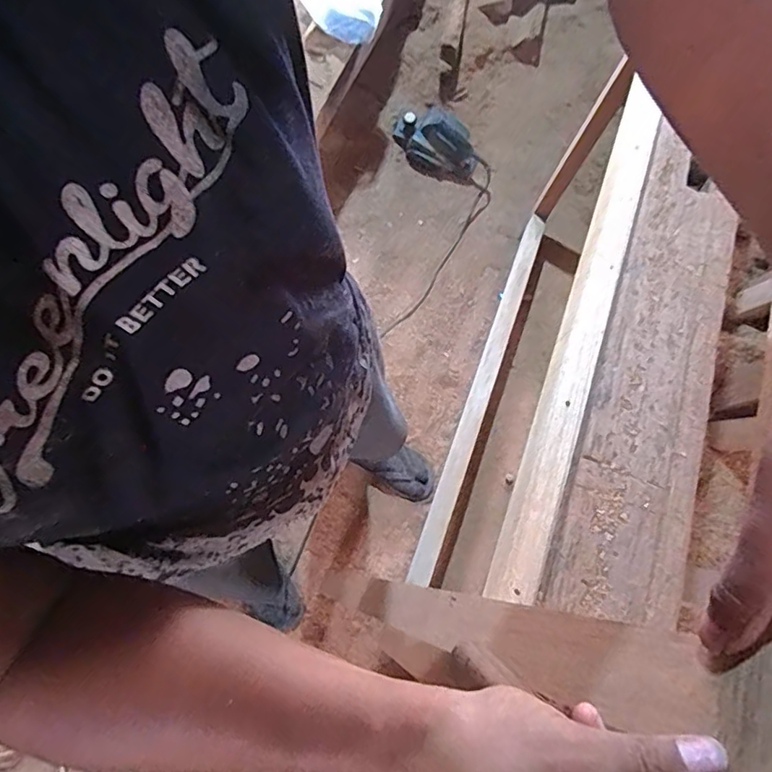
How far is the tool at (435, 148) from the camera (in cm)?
169.7
